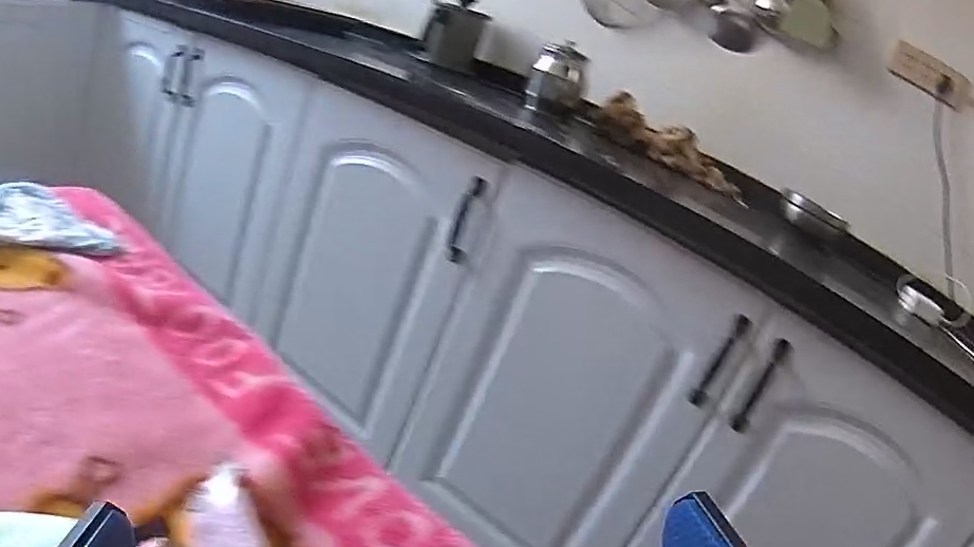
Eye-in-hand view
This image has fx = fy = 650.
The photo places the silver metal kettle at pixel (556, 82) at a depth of one thousand ninety-two millimetres.
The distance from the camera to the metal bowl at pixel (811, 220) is nine hundred thirty-five millimetres.
